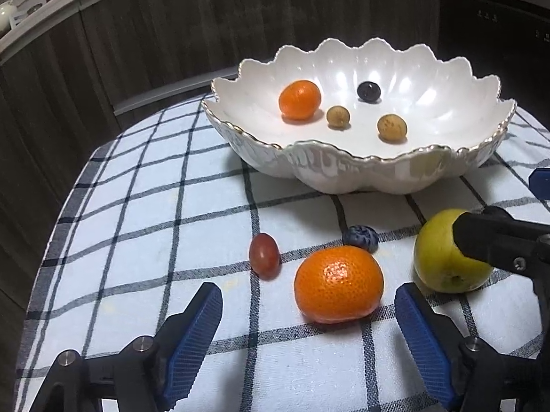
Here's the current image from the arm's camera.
3D dist the blueberry located at (359, 236) to the yellow-green fruit located at (441, 265) (centimeters): 5.6
the mandarin located at (338, 284) breadth (centimeters): 4.2
max dimension of the small red tomato located at (263, 251) (centimeters): 2.9
true width of the small red tomato located at (263, 251) (centimeters): 1.9
the yellow-green fruit located at (441, 265) vs the small red tomato located at (263, 251) closest: yellow-green fruit
farther of the blueberry located at (359, 236) and the mandarin located at (338, 284): blueberry
